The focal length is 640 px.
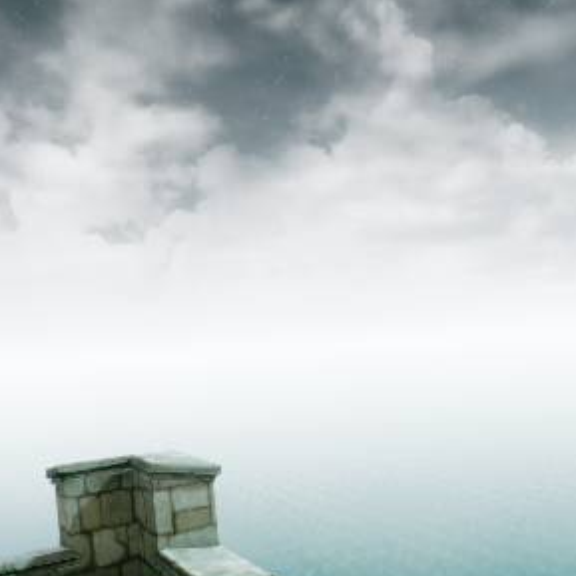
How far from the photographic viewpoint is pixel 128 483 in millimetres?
6029

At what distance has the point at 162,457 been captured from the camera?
240 inches

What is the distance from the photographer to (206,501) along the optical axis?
578 cm

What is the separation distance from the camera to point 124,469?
6.03 m
